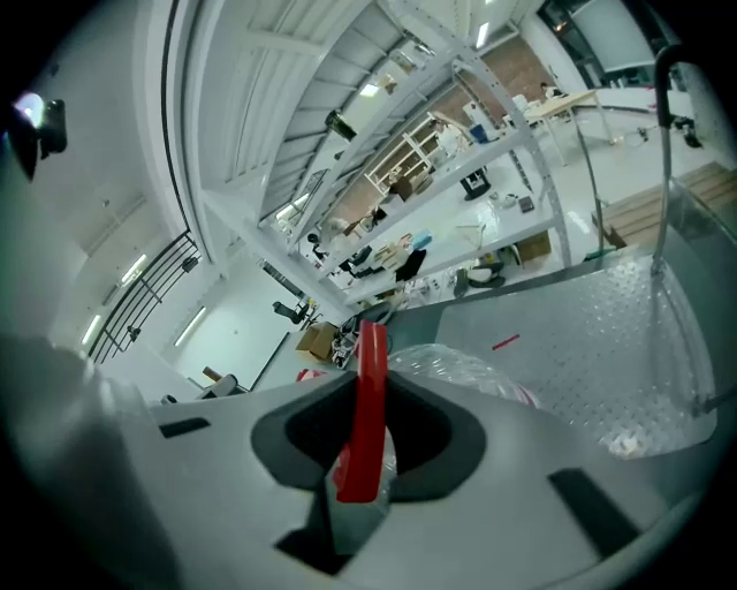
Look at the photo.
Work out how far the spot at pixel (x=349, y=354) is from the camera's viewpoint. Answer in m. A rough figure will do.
1.67 m
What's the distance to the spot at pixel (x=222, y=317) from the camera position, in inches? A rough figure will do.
154 in
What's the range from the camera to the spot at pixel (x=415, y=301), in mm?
1672 mm
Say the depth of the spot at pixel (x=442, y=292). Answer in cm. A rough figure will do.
149 cm
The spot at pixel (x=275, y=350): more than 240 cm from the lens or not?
yes
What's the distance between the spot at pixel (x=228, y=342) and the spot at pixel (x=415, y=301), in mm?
5053 mm
